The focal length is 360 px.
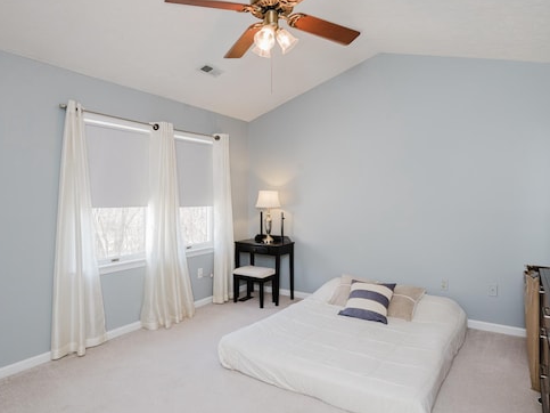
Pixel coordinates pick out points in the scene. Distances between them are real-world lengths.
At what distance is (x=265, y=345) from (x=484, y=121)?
3.05 meters

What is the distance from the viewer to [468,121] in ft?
12.6

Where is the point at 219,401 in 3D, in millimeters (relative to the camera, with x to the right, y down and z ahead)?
(-379, 1289, 2449)

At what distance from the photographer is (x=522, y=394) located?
2.65 metres

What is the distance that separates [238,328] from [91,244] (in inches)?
66.4

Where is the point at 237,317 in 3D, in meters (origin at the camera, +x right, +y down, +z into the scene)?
(-0.43, 1.25, 4.12)

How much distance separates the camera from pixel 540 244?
11.9 ft

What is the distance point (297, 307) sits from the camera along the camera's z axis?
3.65 metres

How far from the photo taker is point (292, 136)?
487cm

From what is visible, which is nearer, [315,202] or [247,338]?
[247,338]

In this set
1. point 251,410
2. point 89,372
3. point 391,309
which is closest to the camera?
point 251,410

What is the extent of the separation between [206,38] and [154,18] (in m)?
0.53

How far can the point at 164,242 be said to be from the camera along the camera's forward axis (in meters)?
3.84

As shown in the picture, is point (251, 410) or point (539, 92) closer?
point (251, 410)

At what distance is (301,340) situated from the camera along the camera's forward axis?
9.54ft

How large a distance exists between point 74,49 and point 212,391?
285 centimetres

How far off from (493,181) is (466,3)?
1807 mm

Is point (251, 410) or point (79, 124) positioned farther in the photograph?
point (79, 124)

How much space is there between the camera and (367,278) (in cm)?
439

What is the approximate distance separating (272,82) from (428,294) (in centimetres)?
294

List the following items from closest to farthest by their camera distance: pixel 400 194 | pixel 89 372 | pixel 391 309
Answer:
pixel 89 372, pixel 391 309, pixel 400 194

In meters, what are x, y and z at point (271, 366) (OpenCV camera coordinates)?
(-0.03, 1.13, 2.62)

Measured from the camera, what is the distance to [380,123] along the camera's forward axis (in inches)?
168
